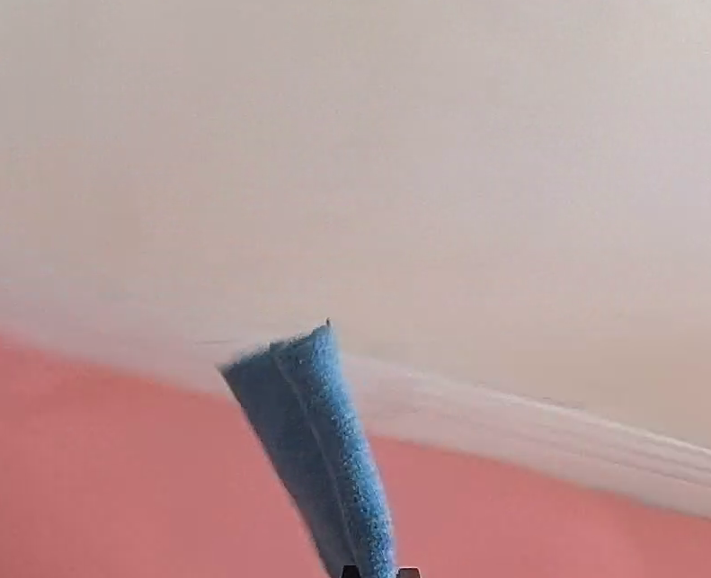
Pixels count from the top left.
range to the baseboard at (700,466) ... 53.9 cm.
line length the spot at (164,180) to the baseboard at (700,466) ... 53.9 cm.
depth at the spot at (649,444) ... 54.2 cm.
distance camera to the spot at (10,165) ... 57.3 cm.
